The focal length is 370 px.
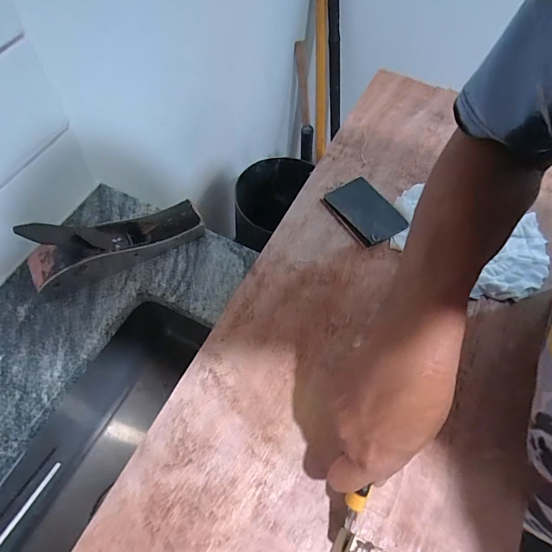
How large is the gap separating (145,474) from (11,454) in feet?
0.45

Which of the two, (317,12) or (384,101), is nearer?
(384,101)

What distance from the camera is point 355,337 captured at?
1.326 feet

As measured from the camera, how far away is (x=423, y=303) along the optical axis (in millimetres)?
271

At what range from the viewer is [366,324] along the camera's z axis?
41.3 centimetres

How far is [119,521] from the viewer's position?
299mm

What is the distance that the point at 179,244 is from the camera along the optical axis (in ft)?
1.52

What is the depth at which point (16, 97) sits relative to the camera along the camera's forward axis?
39.7 cm

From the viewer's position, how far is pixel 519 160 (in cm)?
30.1

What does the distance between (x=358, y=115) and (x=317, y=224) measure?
0.22 m

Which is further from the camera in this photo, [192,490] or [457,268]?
[192,490]

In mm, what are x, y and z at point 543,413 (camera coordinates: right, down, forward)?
(197, 102, 283)

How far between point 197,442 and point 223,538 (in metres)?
0.08

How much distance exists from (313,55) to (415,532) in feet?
3.50

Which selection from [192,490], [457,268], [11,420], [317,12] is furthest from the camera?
[317,12]

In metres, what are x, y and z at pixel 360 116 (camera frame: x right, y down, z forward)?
(0.126, -0.240, 0.589)

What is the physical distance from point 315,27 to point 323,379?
2.996 feet

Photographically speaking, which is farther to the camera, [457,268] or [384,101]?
[384,101]

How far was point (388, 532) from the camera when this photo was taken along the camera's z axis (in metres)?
0.31

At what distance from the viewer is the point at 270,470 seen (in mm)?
329

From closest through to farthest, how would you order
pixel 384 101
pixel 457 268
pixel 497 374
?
pixel 457 268 → pixel 497 374 → pixel 384 101

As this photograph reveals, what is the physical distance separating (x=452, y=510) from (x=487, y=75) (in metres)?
0.35

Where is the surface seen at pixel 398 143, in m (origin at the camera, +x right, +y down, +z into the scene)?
(0.177, -0.191, 0.569)
